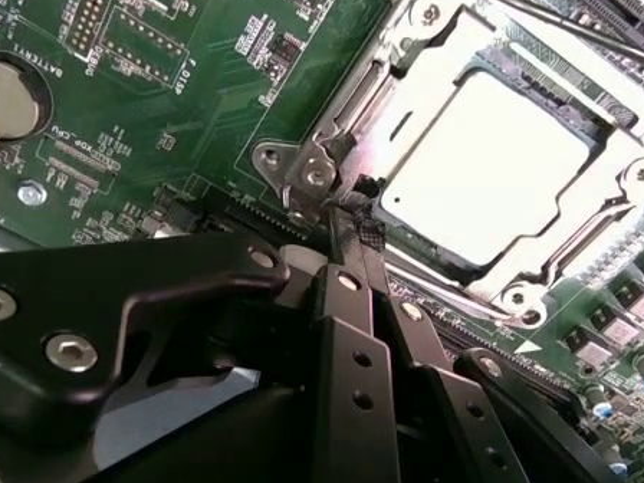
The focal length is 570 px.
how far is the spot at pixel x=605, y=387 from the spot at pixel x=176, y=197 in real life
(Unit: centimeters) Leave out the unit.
15.3

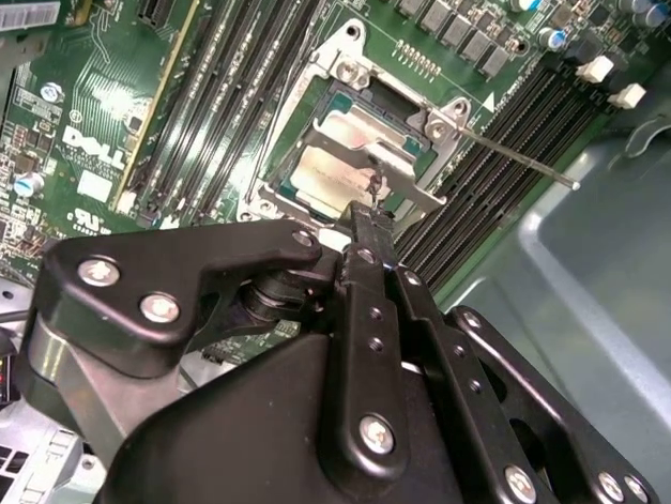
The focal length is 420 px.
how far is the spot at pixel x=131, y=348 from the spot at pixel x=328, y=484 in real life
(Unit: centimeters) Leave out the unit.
3.6

